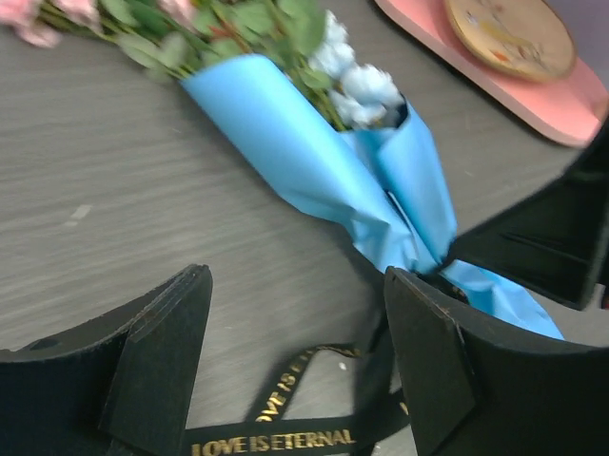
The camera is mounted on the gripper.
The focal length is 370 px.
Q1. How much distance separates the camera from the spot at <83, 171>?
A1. 30.0cm

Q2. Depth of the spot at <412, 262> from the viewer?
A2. 28.3cm

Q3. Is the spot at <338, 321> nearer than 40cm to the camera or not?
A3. yes

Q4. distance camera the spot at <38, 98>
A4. 31.3cm

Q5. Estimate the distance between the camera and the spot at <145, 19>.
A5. 31.9cm

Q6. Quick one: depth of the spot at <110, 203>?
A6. 29.7cm

